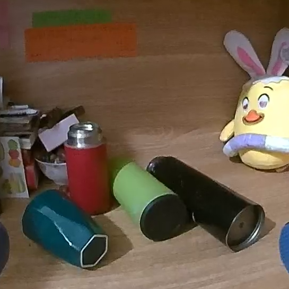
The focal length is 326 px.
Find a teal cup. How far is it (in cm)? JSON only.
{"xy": [66, 229], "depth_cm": 33.8}
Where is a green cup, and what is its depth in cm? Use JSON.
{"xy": [148, 200], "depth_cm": 38.9}
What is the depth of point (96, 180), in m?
0.45
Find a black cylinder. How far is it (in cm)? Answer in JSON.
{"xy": [206, 203], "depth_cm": 39.4}
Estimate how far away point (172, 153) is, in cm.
67.2
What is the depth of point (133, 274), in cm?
34.1
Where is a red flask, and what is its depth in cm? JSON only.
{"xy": [87, 174], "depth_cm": 44.5}
